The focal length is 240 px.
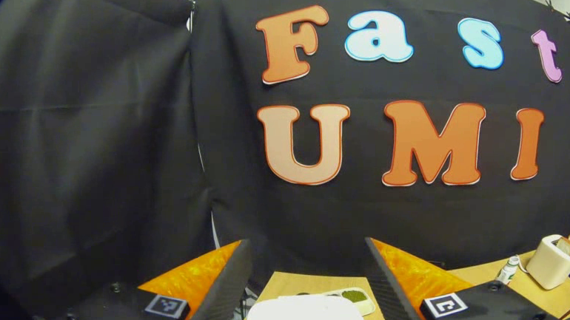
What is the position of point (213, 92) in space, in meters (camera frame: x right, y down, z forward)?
(-0.306, -0.316, 0.930)

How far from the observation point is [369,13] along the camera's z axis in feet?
2.086

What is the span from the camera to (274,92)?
0.832 meters

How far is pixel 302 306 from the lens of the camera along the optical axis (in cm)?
42.7

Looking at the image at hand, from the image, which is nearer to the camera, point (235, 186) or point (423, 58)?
point (423, 58)

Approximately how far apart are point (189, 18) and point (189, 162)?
0.743 metres

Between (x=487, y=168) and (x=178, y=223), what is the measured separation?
1.135 meters

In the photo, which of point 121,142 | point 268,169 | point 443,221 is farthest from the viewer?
point 268,169

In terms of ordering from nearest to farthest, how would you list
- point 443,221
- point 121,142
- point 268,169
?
point 121,142 < point 443,221 < point 268,169

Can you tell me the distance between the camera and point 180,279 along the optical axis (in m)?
0.097

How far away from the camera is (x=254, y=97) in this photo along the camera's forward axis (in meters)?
0.872

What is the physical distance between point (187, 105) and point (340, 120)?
62.3cm

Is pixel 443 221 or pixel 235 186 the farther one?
pixel 235 186

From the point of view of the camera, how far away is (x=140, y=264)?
0.598 meters

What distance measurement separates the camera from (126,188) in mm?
603

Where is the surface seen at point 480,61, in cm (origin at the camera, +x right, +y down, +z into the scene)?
(64.7, -36.8, 52.0)

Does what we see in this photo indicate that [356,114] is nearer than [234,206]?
Yes

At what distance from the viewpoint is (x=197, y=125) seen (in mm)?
966

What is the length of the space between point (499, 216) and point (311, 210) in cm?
73.0

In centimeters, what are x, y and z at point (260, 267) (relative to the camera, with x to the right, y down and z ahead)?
(-12.9, 60.1, 105.7)

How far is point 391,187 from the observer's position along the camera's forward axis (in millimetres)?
724

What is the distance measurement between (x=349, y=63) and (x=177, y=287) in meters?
0.797

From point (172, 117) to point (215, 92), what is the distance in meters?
0.224
